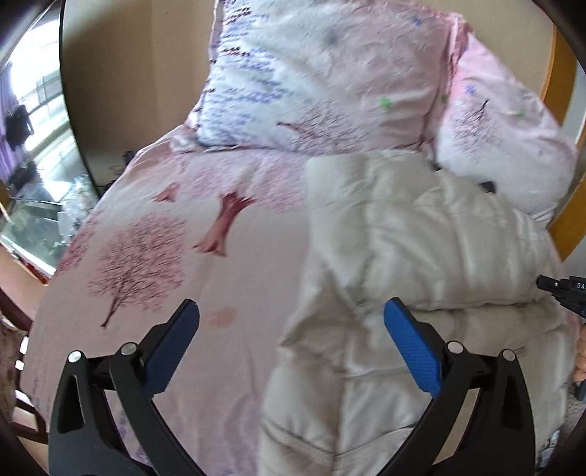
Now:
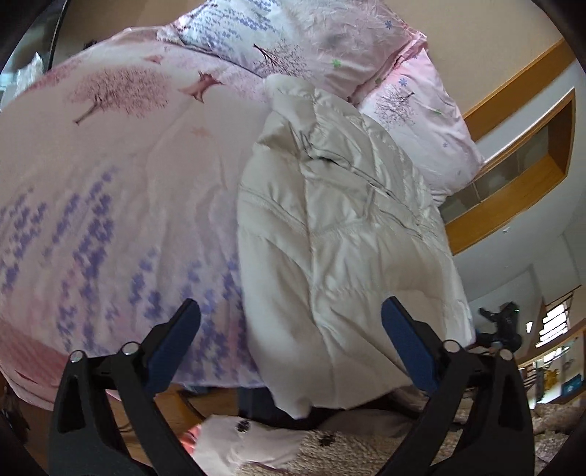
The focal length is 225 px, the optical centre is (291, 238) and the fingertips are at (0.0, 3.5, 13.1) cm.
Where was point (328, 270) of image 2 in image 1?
out of view
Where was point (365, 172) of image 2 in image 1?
[451, 300]
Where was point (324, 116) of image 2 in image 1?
[382, 228]
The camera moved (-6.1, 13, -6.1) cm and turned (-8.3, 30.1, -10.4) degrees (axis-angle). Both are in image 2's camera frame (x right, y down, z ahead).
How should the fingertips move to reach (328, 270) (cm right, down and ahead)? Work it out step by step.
Match in image 1: out of view, so can't triangulate
Depth ≈ 15.4 cm
Right of the camera = (x - centre x) × depth / focal length = (328 - 291) × 15.4 / 225 = 2.5 cm
Down from the camera = (y - centre y) × depth / focal length = (270 - 238) × 15.4 / 225 = 2.2 cm
From the fingertips = (right, down, depth) - fingertips = (2.5, 2.2, 15.4) - (0.0, 3.5, 13.1) = (2.5, -1.3, 2.3) cm
If I closed now, would that point be between the fingertips? no
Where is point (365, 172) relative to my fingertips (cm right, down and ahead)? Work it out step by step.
Match in image 1: (451, 300)
Lens distortion: too large to triangulate
Depth ≈ 27.1 cm
Right of the camera ≈ 9.5 cm
Down from the camera ≈ -8.5 cm
From the fingertips = (right, down, depth) - fingertips = (9.5, -8.5, 27.1) - (0.0, 3.5, 13.1) = (9.5, -12.0, 14.0) cm
If I closed now, would that point be between the fingertips? no
